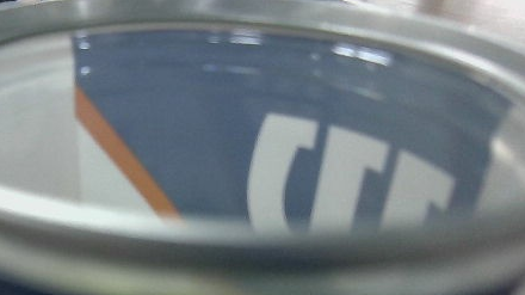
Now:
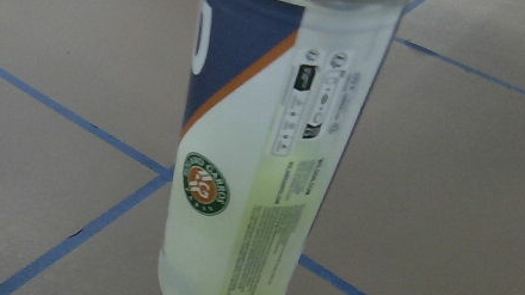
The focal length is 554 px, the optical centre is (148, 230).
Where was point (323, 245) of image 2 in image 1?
out of view
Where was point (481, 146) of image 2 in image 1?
out of view
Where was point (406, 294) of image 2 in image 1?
out of view
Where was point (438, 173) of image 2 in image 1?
out of view
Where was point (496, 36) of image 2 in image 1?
out of view
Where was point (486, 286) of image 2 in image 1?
out of view
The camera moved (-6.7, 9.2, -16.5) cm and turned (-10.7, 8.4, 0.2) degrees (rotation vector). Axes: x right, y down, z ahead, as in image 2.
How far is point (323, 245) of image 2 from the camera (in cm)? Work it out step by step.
Same point in image 1: out of view, so can't triangulate
Depth ≈ 39.8 cm
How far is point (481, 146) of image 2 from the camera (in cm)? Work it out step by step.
Same point in image 1: out of view, so can't triangulate
Depth ≈ 50.9 cm
